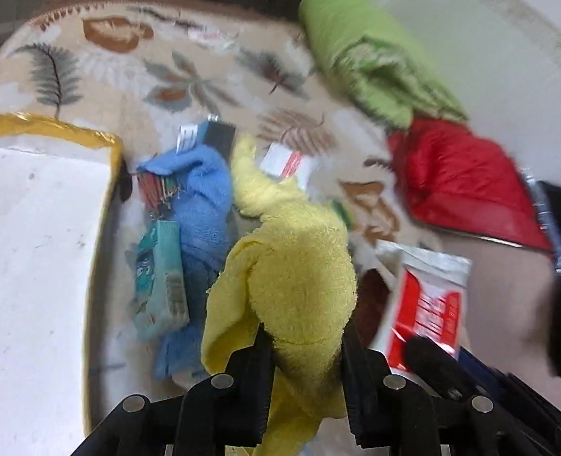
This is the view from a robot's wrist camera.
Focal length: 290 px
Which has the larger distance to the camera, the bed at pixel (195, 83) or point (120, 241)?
The bed at pixel (195, 83)
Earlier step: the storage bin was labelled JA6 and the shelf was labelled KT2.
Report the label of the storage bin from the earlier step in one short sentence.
The storage bin was labelled JA6.
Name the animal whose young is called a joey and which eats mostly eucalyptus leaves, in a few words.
The koala
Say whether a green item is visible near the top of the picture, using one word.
Yes
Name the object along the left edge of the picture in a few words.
A white board with yellowish edging
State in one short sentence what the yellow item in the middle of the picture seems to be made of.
It seems to be made of soft fabric.
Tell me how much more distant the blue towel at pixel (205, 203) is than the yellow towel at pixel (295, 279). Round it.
0.13 m
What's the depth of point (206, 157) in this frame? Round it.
0.25 m
